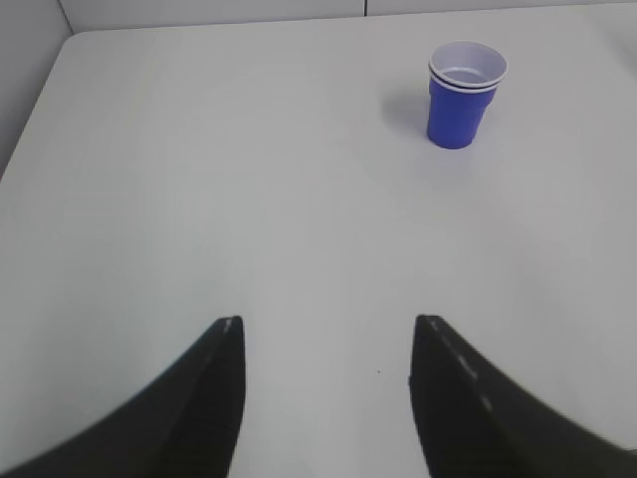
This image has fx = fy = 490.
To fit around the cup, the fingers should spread 6 centimetres.
